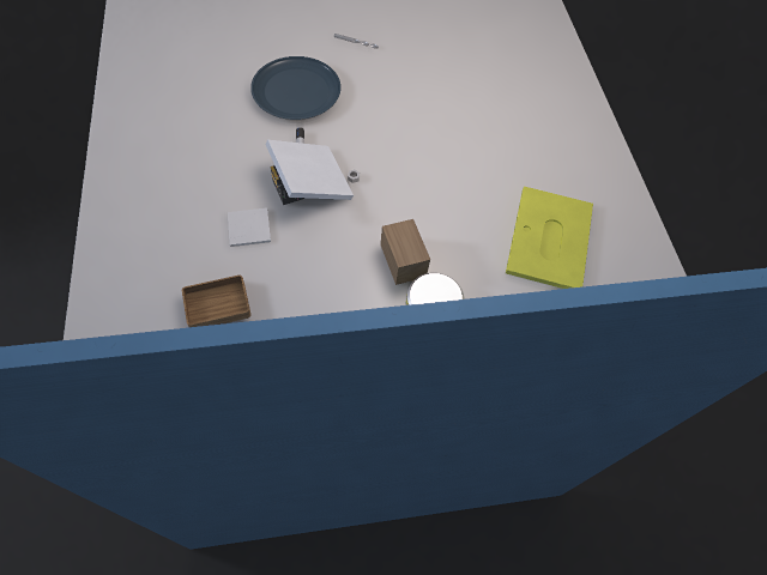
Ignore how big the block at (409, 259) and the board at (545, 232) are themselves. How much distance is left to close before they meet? about 12.6 centimetres
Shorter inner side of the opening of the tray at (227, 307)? about 6.1 centimetres
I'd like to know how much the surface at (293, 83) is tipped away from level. about 0 deg
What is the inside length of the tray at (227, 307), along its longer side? about 8.5 centimetres
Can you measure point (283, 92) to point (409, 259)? about 45.2 centimetres
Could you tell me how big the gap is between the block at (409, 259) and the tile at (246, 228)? about 17.5 centimetres
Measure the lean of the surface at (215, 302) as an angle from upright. about 90 deg
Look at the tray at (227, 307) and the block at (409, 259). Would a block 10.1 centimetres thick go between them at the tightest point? yes
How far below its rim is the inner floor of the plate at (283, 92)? about 1.0 centimetres
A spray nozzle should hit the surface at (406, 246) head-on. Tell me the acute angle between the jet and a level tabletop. about 90 deg
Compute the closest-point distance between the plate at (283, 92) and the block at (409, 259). about 29.0 centimetres
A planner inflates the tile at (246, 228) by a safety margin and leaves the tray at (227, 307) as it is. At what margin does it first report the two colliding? about 6.5 centimetres
